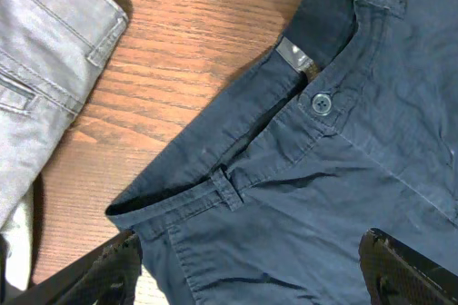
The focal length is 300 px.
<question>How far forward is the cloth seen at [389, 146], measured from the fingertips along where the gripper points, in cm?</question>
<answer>16.1</answer>
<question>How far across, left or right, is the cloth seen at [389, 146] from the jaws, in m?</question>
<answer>right 0.122</answer>
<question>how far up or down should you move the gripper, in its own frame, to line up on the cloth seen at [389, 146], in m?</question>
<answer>down 0.046</answer>
